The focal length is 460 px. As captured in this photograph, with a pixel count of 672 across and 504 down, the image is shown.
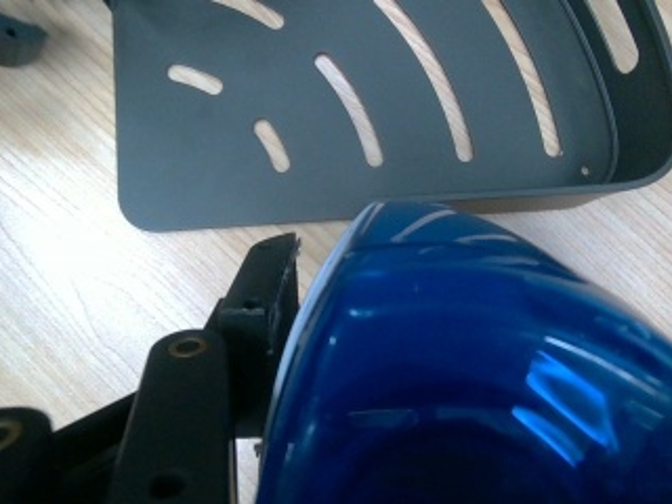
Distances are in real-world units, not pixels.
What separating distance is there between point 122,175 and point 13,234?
0.174 feet

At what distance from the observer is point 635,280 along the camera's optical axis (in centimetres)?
20.7

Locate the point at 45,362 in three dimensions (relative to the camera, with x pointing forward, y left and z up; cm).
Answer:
(19.0, 12.4, -4.7)

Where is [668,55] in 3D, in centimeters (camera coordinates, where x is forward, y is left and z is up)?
(17.1, -12.4, 7.3)

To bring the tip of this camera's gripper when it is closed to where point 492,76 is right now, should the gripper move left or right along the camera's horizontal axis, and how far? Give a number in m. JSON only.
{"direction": "right", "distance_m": 0.063}

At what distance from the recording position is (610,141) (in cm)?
20.6

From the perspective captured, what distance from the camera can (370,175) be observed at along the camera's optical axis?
0.660ft

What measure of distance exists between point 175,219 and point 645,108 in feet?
0.658

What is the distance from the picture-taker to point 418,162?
0.665 feet

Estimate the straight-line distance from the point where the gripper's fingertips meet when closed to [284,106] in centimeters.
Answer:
11.9

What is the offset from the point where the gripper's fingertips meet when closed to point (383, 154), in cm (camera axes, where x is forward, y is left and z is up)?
(9.0, -1.3, 5.2)

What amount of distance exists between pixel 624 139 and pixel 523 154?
0.139 feet

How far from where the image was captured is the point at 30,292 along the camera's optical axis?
19.2 cm

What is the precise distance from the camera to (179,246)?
19.6 centimetres

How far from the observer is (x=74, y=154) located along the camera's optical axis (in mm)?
196

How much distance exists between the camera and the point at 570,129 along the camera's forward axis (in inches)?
8.15

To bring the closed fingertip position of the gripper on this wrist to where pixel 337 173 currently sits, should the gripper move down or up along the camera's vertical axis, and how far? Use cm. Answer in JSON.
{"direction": "up", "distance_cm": 4.3}

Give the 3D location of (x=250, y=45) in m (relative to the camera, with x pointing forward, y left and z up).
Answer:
(0.202, 0.038, 0.092)

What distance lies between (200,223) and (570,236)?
164mm

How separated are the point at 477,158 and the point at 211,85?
4.84 inches

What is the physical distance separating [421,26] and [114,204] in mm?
158

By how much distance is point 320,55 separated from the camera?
204 millimetres
